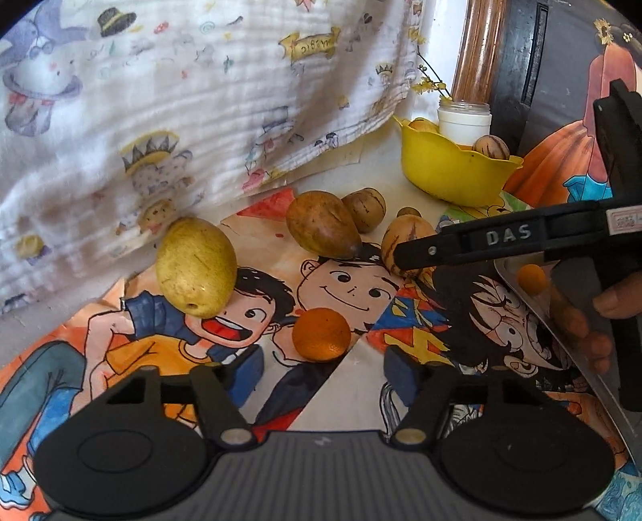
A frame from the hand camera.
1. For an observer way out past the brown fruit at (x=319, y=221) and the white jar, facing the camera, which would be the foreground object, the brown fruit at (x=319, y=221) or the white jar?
the white jar
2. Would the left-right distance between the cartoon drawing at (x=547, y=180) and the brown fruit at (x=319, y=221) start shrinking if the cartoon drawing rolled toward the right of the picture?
no
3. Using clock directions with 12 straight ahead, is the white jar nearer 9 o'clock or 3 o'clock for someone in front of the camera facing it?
9 o'clock
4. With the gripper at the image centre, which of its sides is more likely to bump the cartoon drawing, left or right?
right
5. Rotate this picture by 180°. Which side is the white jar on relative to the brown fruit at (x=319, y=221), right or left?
left
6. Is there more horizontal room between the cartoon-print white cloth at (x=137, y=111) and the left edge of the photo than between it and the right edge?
no
